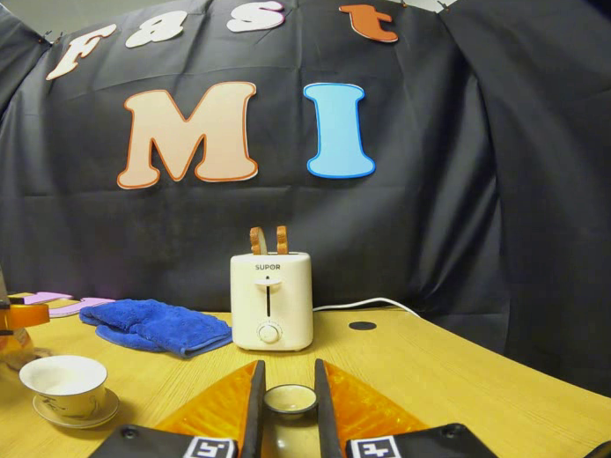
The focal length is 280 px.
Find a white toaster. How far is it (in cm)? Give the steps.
Position in the image: (270, 277)
Endpoints: (230, 303), (310, 300)
Apparent size = √((310 - 230)² + (303 - 300)²) = 80 px
Physical size ≈ 13.1 cm
Distance from the camera = focal length · physical size / apparent size = 280 · 13.1 / 80 = 45.9 cm
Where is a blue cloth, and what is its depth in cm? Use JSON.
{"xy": [149, 325], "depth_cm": 45.3}
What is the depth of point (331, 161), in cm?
67.0
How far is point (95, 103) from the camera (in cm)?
66.5
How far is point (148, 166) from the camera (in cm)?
66.6
